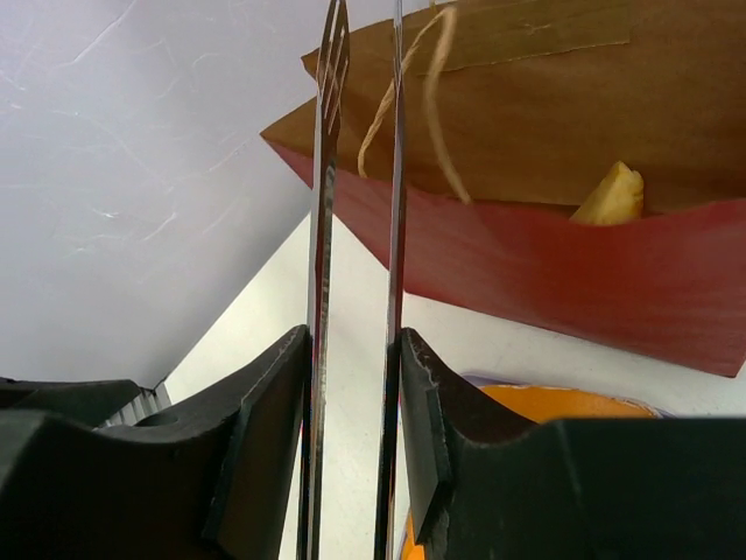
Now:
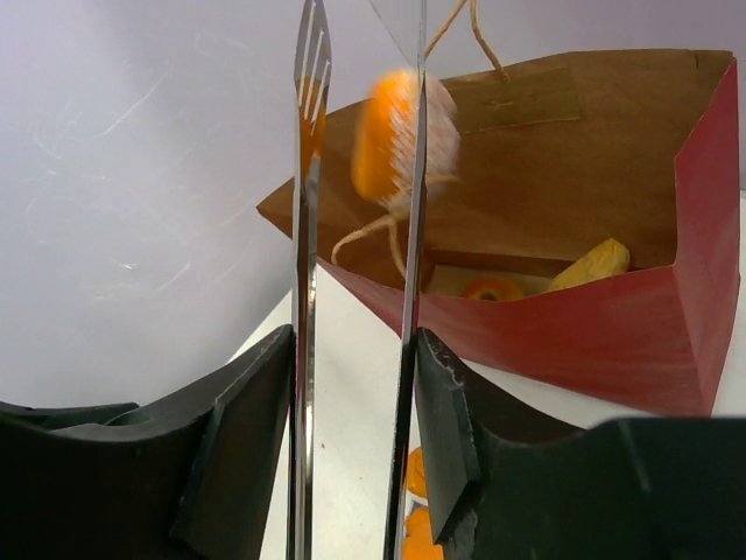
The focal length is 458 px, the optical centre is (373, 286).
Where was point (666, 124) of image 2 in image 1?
[736, 44]
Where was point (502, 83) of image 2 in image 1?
[542, 1]
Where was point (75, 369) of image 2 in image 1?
[56, 325]
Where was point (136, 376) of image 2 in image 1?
[123, 332]
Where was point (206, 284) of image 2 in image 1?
[194, 235]
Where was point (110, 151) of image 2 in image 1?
[82, 84]
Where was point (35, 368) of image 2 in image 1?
[13, 324]
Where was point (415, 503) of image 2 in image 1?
hidden
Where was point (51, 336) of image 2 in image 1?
[28, 291]
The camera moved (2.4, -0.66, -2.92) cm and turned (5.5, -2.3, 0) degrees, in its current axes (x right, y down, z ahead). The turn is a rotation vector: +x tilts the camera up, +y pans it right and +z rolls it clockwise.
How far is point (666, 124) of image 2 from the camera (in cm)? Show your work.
Match in image 1: (736, 44)
Lens distortion: small
With the camera's turn undone = (736, 44) rotated by (-5.5, 2.3, 0) degrees = (749, 91)
Shift in x = 749 - 666 = 83 px
Pixels from centre = 749 - 373 = 376 px
Depth = (focal length · move right - pixels from centre · move ahead) / shift = (458 · 2.4 - 376 · (-2.92)) / 83 = (1099.2 - (-1097.92)) / 83 = 2197.12 / 83 = 26.5 cm
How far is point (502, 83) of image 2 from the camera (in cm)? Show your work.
Match in image 1: (542, 1)
Lens distortion: small
With the camera's turn undone = (542, 1) rotated by (-5.5, 2.3, 0) degrees = (554, 55)
Shift in x = 554 - 502 = 52 px
Pixels from centre = 554 - 373 = 181 px
Depth = (focal length · move right - pixels from centre · move ahead) / shift = (458 · 2.4 - 181 · (-2.92)) / 52 = (1099.2 - (-528.52)) / 52 = 1627.72 / 52 = 31.3 cm
